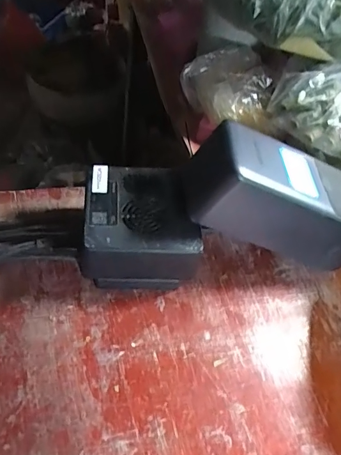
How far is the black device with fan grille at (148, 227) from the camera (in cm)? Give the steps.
Opposite edges: (82, 228), (201, 228)
Actual size ≈ 8.3 cm
Size in the image = 201 − 82 = 119 px
Focal length ≈ 400 px
Distance = focal length × actual size ÷ size in the image = 400 × 8.3 ÷ 119 = 27.9 cm
